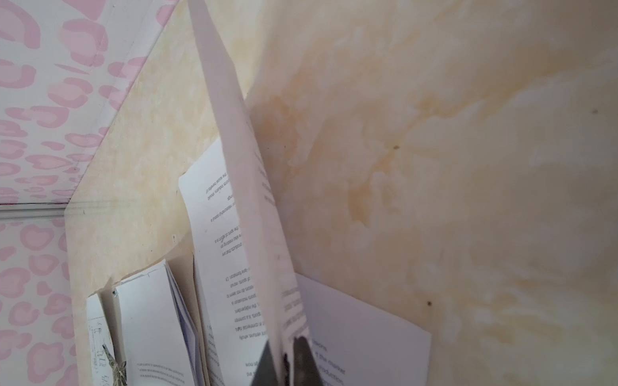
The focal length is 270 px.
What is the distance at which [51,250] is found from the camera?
697mm

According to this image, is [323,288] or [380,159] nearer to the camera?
[380,159]

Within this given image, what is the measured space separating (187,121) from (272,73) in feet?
0.390

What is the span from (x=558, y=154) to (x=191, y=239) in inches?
10.21

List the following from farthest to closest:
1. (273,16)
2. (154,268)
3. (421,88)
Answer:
(154,268) → (273,16) → (421,88)

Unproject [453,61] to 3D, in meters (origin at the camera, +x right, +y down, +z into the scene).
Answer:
(0.060, -0.052, 0.119)

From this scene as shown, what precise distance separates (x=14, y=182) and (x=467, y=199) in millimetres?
859

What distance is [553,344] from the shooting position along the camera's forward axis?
0.101m

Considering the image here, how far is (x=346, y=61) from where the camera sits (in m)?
0.149

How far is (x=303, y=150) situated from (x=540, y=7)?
0.113 metres

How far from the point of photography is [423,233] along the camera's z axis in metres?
0.127

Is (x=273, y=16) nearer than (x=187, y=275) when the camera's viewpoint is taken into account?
Yes

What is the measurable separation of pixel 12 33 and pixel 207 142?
0.282 meters

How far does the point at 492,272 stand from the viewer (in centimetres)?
11.2

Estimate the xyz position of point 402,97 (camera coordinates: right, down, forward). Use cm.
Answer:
(4.3, -4.2, 13.2)

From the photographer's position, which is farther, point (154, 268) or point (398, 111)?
point (154, 268)

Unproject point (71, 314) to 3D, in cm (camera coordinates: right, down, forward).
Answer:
(-68.0, 32.7, 69.2)

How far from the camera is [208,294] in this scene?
0.234 meters

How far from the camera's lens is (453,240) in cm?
12.0

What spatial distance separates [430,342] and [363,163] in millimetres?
84

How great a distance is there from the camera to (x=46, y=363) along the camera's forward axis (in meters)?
0.627

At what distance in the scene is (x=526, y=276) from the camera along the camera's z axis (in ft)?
0.347

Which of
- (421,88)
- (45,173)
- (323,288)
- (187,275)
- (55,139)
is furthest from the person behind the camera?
(45,173)
